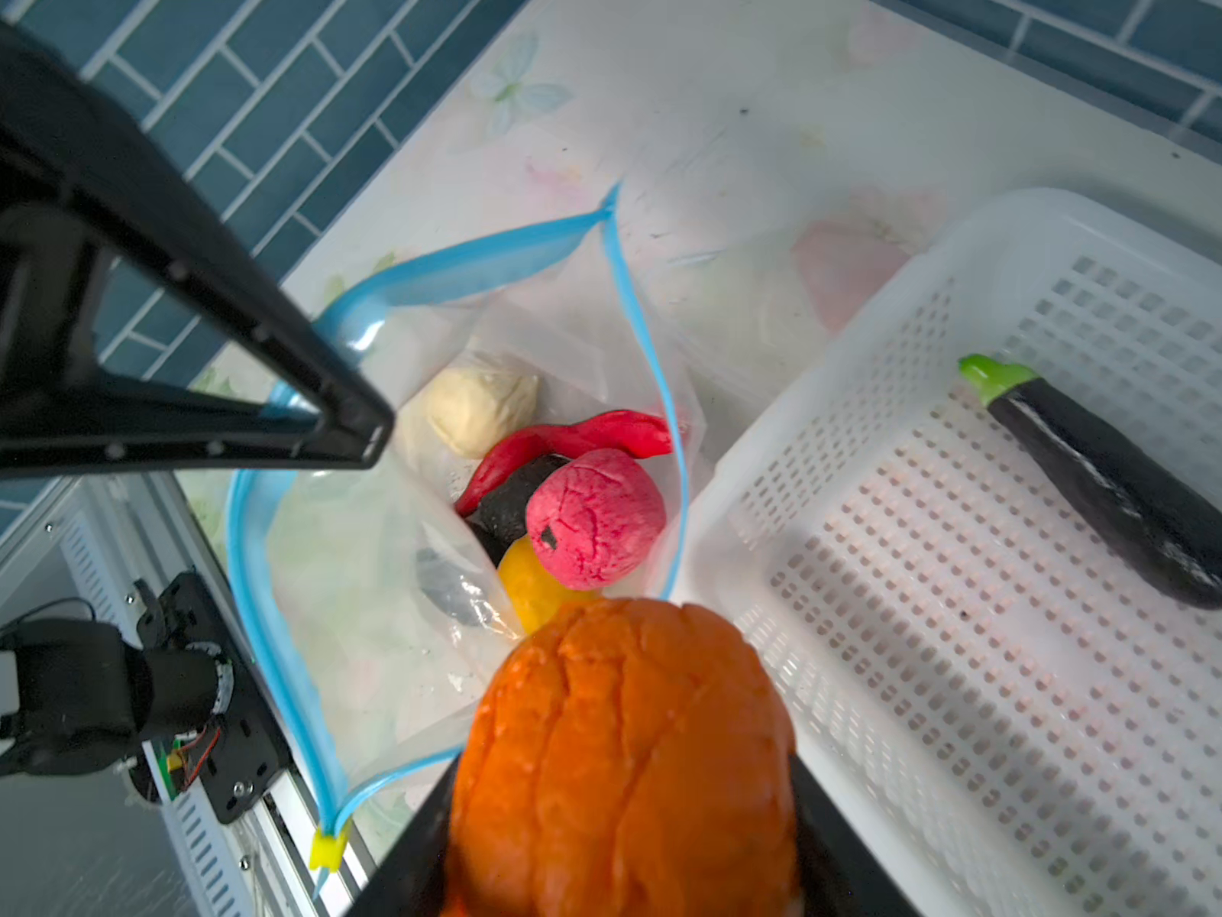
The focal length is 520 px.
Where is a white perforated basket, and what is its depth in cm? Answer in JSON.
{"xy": [1071, 746], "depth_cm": 28.4}
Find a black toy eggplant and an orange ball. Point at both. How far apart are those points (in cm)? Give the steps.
Black toy eggplant: at (1162, 526), depth ≈ 25.8 cm
Orange ball: at (622, 794), depth ≈ 6.8 cm
Difference across the image ≈ 27.2 cm
Depth difference = 25.8 - 6.8 = 19.0 cm
Straight-line distance = sqrt(difference across the image^2 + depth difference^2) = sqrt(27.2^2 + 19.0^2) = 33.2 cm
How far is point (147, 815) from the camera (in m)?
0.432
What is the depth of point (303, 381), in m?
0.106
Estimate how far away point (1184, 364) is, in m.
0.246
